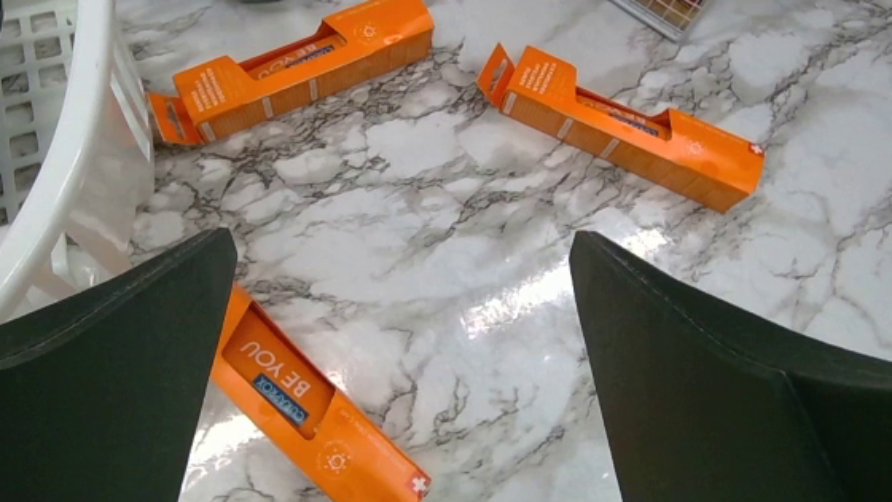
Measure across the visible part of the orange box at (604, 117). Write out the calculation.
Actual size ≈ 17.6 cm
Edge pixels: (486, 64), (755, 186)
Apparent size = √((755 − 486)² + (186 − 64)²) = 295 px
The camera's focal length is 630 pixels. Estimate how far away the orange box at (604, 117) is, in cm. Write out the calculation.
Distance = focal length × actual size ÷ apparent size = 630 × 17.6 ÷ 295 = 37.6 cm
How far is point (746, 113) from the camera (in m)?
0.43
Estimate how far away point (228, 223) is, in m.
0.36
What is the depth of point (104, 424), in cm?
9.2
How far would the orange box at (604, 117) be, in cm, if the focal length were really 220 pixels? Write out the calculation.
Distance = focal length × actual size ÷ apparent size = 220 × 17.6 ÷ 295 = 13.1 cm
